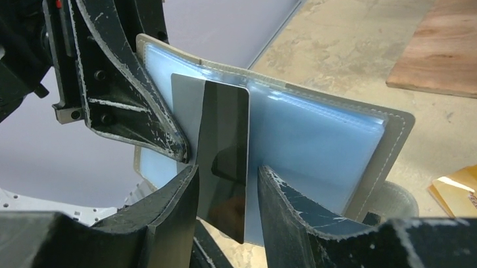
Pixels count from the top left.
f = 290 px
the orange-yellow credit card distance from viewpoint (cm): 32
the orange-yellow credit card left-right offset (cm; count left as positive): -27
